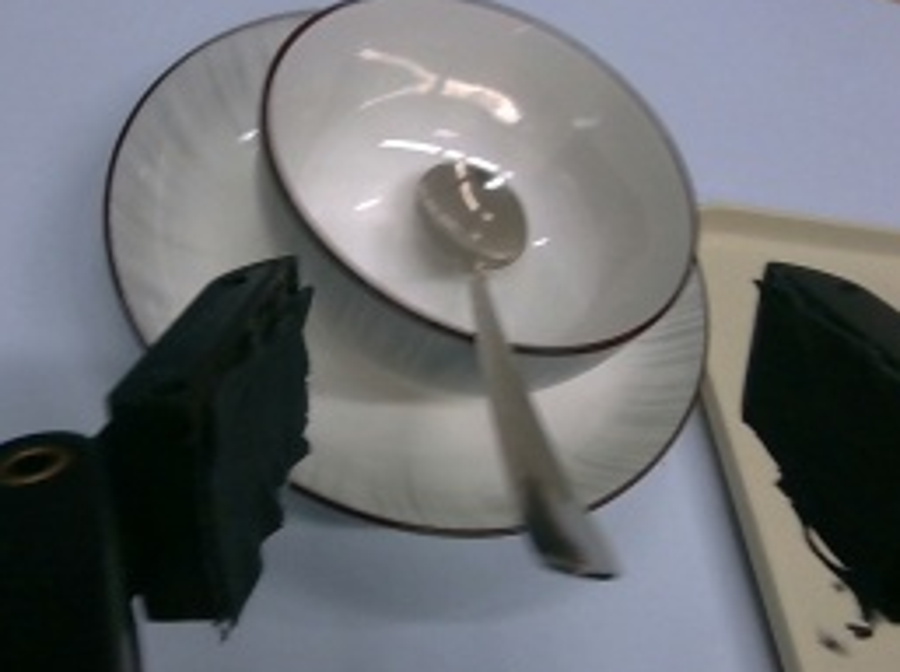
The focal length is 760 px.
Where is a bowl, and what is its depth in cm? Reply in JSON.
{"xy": [418, 78], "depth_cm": 22.0}
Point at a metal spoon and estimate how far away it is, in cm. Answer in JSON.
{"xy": [467, 201], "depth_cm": 22.7}
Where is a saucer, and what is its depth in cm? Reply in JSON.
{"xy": [404, 467], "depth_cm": 19.0}
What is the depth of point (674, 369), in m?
0.233
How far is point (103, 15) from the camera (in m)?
0.263
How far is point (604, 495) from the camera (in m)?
0.196
